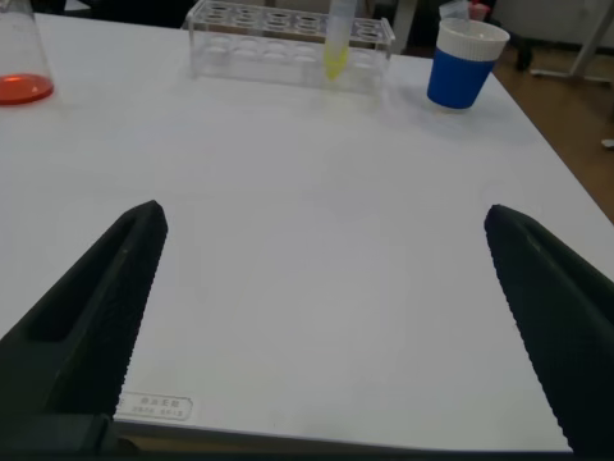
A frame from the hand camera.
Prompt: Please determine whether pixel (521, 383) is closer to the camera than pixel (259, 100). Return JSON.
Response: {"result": true}

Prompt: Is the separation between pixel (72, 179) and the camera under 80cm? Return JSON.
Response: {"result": true}

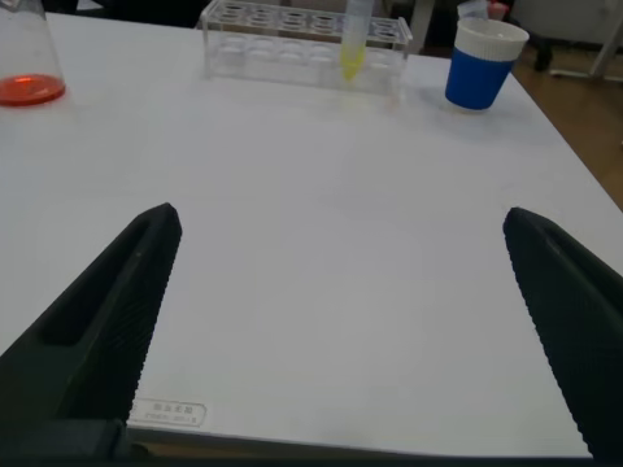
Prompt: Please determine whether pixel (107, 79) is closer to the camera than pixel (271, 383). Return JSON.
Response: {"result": false}

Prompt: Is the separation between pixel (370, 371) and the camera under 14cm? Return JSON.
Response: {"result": false}

